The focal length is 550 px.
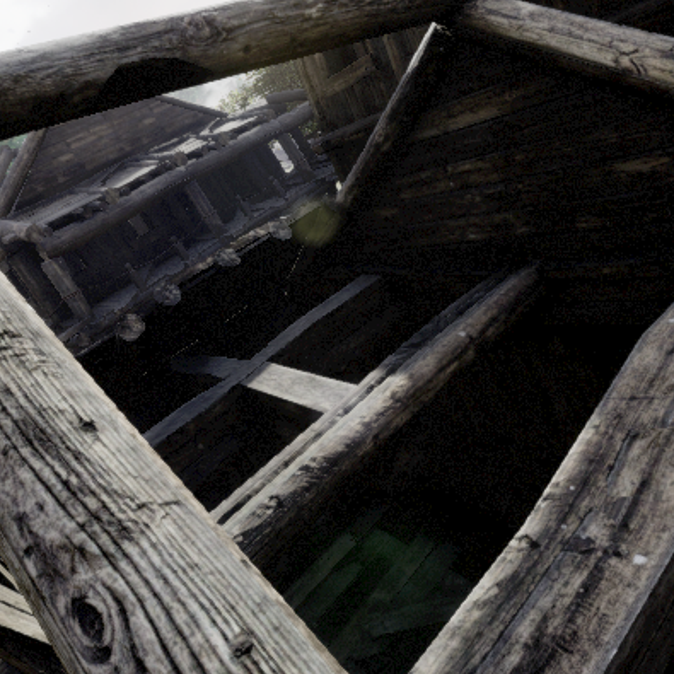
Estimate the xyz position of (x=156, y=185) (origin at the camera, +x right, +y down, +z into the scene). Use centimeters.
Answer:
(-504, -427, 1486)

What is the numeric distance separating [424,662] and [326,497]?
1.65 m

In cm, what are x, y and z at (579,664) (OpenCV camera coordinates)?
(91, 122, 214)

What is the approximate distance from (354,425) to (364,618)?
572 centimetres

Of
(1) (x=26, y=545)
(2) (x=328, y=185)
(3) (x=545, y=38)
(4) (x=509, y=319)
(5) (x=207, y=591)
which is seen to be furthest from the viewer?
(2) (x=328, y=185)

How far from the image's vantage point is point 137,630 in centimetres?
115

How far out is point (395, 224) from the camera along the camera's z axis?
674cm

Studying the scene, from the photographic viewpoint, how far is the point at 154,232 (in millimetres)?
16877

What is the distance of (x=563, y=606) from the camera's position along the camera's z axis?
2.34 metres

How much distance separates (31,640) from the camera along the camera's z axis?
2399mm

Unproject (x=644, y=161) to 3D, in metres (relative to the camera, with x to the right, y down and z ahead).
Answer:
(2.47, -1.43, 4.35)

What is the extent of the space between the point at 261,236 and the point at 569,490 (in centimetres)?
486

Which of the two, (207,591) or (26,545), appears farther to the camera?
(26,545)

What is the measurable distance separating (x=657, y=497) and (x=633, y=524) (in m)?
0.18

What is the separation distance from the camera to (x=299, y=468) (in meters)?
3.99

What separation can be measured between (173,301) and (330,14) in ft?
10.1

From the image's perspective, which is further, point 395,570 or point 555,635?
point 395,570

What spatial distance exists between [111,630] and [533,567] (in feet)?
6.49

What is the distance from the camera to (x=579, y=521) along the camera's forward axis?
2652 millimetres

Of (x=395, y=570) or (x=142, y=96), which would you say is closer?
(x=142, y=96)

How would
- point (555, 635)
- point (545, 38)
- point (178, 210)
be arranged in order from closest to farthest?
point (555, 635) < point (545, 38) < point (178, 210)

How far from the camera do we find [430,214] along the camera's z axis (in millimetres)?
6237

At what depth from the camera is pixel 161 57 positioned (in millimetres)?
3272
